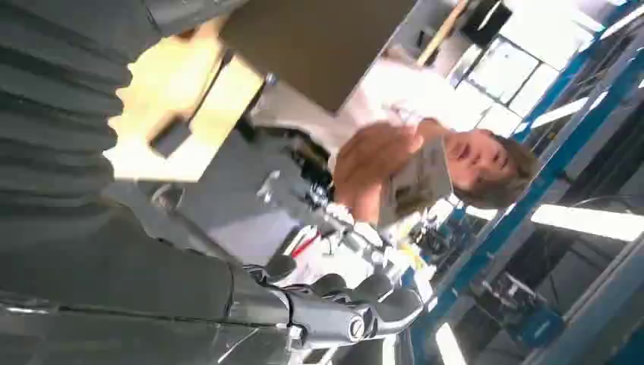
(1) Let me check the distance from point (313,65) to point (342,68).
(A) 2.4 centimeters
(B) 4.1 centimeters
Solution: B
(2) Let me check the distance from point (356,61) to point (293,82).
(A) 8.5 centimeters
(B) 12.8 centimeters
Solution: A
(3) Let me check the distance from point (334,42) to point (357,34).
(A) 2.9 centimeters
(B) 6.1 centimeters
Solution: A
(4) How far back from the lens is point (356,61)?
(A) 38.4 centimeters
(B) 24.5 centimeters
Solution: A
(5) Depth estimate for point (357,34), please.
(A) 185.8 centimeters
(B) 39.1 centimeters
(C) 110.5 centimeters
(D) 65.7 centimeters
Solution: B
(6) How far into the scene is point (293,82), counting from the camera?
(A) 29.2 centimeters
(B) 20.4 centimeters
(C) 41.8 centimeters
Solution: C
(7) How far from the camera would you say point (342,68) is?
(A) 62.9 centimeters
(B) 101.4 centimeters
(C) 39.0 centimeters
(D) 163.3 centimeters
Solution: C
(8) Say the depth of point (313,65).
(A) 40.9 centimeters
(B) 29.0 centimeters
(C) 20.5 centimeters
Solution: A
